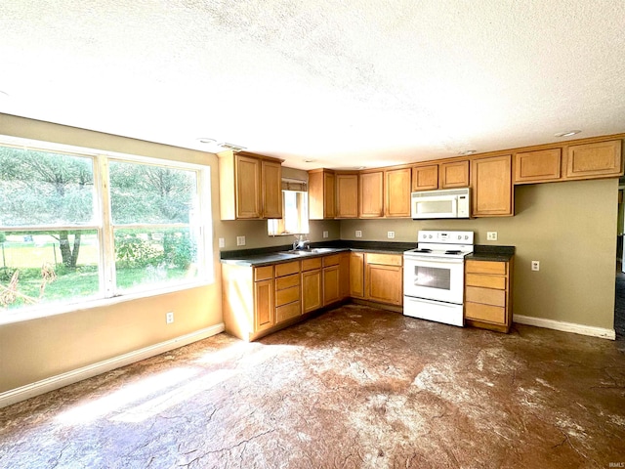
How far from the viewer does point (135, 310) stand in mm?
3020

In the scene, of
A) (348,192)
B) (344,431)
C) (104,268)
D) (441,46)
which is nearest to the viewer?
(441,46)

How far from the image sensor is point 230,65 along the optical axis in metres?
1.63

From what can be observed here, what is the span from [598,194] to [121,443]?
5041 mm

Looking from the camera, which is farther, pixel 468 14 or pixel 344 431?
pixel 344 431

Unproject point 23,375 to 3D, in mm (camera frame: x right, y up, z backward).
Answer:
(-2288, -1119, -2377)

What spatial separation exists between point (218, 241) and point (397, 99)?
2.65 metres

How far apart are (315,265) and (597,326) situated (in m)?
3.41

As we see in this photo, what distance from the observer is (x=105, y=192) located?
9.45 feet

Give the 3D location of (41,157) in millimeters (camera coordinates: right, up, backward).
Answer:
(-2286, 647, -2529)

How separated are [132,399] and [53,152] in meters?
2.17

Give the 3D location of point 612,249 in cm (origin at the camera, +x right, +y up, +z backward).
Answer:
(334, -17, -334)

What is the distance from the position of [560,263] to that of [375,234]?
2.53 meters

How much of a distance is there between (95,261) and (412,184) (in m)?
4.09

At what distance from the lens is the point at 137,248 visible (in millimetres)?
3146

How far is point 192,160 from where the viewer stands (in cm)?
349

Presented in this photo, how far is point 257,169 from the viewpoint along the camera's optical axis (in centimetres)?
380

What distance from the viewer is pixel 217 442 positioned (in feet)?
6.20

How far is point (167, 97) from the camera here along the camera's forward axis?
2012 mm

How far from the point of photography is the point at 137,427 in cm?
203

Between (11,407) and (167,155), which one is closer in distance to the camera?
(11,407)

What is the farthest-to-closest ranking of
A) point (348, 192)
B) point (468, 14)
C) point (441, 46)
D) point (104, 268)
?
point (348, 192)
point (104, 268)
point (441, 46)
point (468, 14)

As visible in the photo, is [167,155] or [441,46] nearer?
[441,46]
